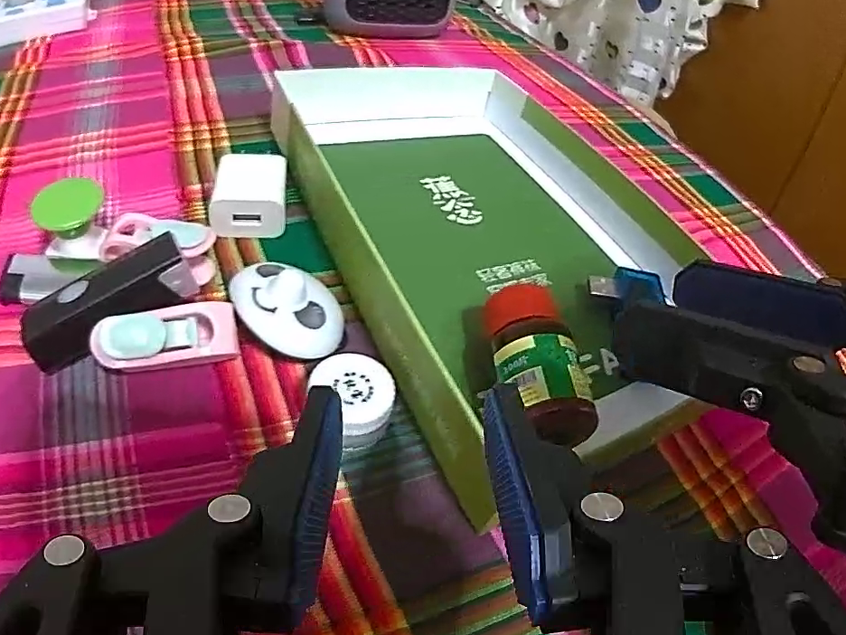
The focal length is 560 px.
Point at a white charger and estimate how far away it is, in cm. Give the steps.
Location: (249, 195)
Edge pixels: (211, 196), (286, 196)
Span in pixels = 286 − 211 = 75 px
Actual span ≈ 3.2 cm
Depth = focal length × actual span ÷ span in pixels = 560 × 3.2 ÷ 75 = 23.9 cm
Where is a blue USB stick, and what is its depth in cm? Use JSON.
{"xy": [632, 283], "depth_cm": 22.9}
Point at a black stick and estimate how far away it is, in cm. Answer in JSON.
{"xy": [103, 308], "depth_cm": 16.2}
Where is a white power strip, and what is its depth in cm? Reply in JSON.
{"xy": [18, 24], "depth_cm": 36.9}
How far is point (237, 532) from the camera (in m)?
0.072
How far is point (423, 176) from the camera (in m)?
0.292
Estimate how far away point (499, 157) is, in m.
0.323
